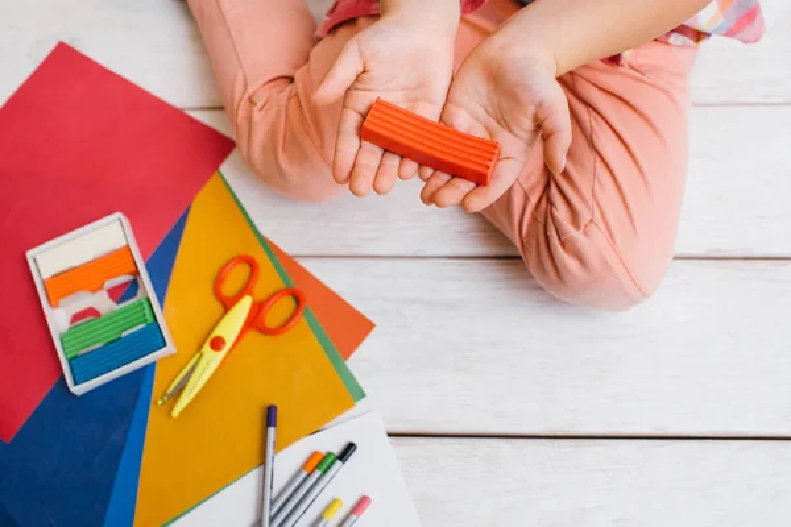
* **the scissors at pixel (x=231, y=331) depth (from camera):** 865 mm
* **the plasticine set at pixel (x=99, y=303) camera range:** 890 mm
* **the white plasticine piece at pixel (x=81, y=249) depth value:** 890 mm
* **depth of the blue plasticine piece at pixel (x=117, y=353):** 860 mm
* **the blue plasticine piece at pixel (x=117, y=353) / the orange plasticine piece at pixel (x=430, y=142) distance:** 296 mm
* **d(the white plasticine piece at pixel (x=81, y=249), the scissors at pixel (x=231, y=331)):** 140 mm
